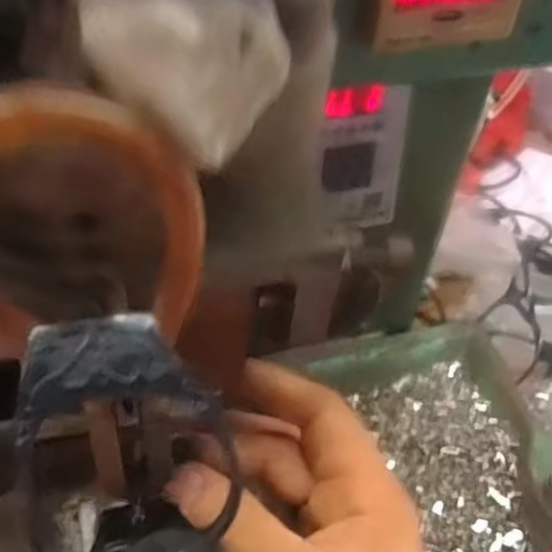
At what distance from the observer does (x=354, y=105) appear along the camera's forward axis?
0.328 metres

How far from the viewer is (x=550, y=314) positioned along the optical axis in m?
0.643

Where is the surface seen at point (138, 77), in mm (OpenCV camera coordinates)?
(-25, -36, 129)

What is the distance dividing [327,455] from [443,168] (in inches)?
7.57

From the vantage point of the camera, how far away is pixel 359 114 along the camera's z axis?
332 mm

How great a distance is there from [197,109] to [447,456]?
14.33 inches

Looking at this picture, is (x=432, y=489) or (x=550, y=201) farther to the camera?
(x=550, y=201)

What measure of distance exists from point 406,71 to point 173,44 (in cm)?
14.4

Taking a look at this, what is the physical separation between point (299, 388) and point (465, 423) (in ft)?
0.731

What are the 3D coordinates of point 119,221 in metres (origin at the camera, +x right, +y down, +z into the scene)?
(-0.038, -0.013, 0.175)

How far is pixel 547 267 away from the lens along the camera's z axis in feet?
2.219

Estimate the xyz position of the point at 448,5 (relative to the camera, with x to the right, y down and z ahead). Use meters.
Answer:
(0.053, -0.084, 0.227)

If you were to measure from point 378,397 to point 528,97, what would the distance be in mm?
500

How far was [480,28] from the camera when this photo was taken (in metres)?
0.236

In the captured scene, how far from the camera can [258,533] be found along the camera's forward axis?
0.253m

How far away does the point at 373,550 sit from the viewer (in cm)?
25.7

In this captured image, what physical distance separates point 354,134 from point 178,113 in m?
0.212

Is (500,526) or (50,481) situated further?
(500,526)

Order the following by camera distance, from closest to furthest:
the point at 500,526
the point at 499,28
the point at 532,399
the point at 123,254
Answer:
the point at 123,254 < the point at 499,28 < the point at 500,526 < the point at 532,399

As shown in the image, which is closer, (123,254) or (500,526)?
(123,254)

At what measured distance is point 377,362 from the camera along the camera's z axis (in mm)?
498

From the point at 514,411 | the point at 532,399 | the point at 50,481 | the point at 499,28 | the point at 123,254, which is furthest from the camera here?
the point at 532,399

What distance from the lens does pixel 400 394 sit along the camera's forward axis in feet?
1.589
